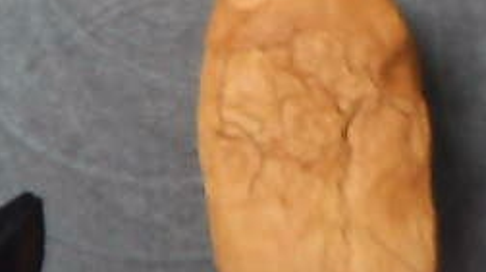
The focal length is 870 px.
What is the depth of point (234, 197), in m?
0.18
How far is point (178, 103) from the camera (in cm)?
22.9
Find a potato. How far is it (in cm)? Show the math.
Location: (311, 105)
Edges: (204, 168), (429, 154)
Apparent size = √((429 − 204)² + (168 − 154)²) = 225 px
True size ≈ 4.7 cm
Distance from the camera = focal length × true size / apparent size = 870 × 4.7 / 225 = 18.2 cm
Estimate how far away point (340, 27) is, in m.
0.18
